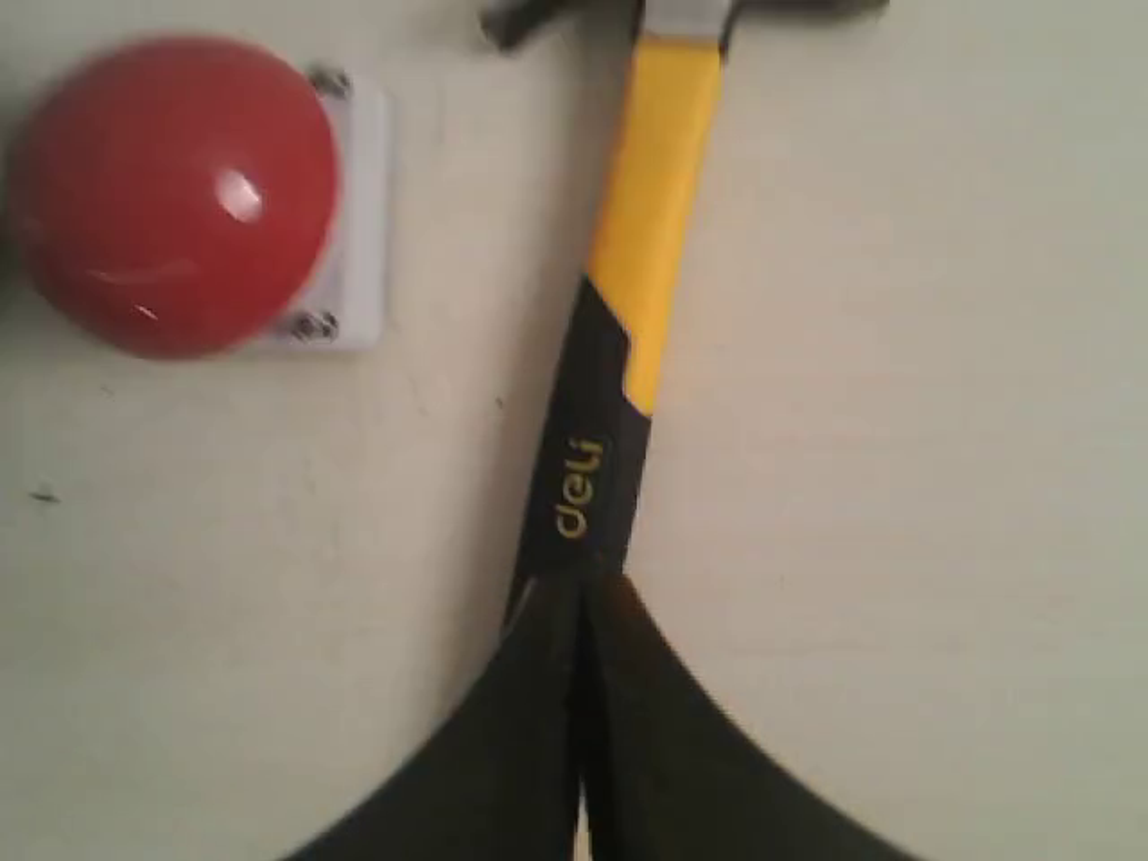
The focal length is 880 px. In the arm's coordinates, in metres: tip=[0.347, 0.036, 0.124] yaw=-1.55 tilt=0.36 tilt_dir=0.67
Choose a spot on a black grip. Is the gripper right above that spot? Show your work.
Black grip: at (585, 487)
Spot straight below the gripper: (676, 476)
Error right in the picture ≈ -0.023 m
Error up in the picture ≈ 0.000 m
Picture right, in the arm's axes = (cos(yaw), sin(yaw)) = (cos(-1.55), sin(-1.55)) = (0.021, -1.000)
Picture up, in the arm's axes = (-sin(yaw), cos(yaw)) = (1.000, 0.021)
Move = error right × picture right + error up × picture up = -0.023 × (0.021, -1.000) + 0.000 × (1.000, 0.021) = (0.000, 0.023) m
Target = tip + move = (0.347, 0.036) + (0.000, 0.023) = (0.347, 0.059) m
Distance to move = √(0.000² + 0.023²) = 0.023 m
Lined up (within 0.02 m)? 0.023 ≥ 0.02, so no
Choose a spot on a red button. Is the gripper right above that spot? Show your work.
Red button: at (174, 196)
Spot straight below the gripper: (676, 476)
Error right in the picture ≈ -0.124 m
Error up in the picture ≈ 0.075 m
Picture right, in the arm's axes = (cos(yaw), sin(yaw)) = (cos(-1.55), sin(-1.55)) = (0.021, -1.000)
Picture up, in the arm's axes = (-sin(yaw), cos(yaw)) = (1.000, 0.021)
Move = error right × picture right + error up × picture up = -0.124 × (0.021, -1.000) + 0.075 × (1.000, 0.021) = (0.072, 0.126) m
Target = tip + move = (0.347, 0.036) + (0.072, 0.126) = (0.419, 0.162) m
Distance to move = √(0.072² + 0.126²) = 0.145 m
Lined up (within 0.02 m)? 0.145 ≥ 0.02, so no
